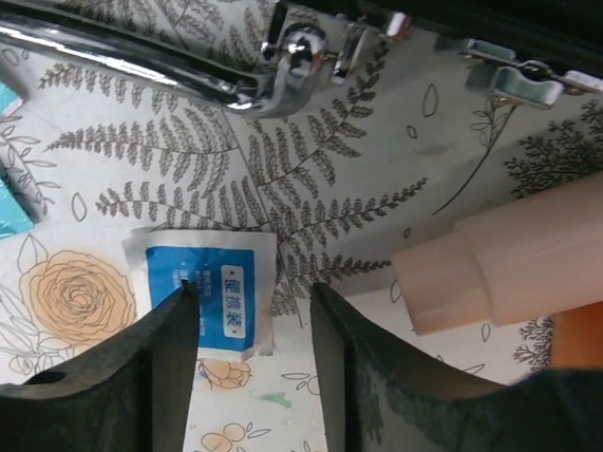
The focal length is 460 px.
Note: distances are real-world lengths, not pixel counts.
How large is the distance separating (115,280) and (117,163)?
0.041 m

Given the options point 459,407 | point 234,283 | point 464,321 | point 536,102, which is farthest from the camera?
point 234,283

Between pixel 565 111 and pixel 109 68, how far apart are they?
0.402 feet

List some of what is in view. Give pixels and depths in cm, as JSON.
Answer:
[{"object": "blue-and-white packet", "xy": [212, 296], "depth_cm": 14.9}, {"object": "cream tube", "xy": [565, 247], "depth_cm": 11.8}]

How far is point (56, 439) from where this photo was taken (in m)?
0.047

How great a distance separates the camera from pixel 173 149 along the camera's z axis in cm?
13.2

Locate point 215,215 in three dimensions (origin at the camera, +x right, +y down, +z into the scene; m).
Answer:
(-0.027, -0.003, 0.141)

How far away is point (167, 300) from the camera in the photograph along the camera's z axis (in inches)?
4.84

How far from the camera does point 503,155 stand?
13.6 centimetres

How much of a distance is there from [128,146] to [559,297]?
0.124 metres

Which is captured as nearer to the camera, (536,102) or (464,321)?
(536,102)

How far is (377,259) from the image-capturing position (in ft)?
0.487

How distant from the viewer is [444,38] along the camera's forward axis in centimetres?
9.5

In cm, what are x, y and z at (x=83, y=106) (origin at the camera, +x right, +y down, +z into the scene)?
(-6.3, -3.4, 12.6)

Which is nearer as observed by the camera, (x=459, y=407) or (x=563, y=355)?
(x=459, y=407)

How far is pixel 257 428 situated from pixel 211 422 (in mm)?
18

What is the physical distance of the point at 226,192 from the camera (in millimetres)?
138

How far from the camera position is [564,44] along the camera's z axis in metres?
0.087
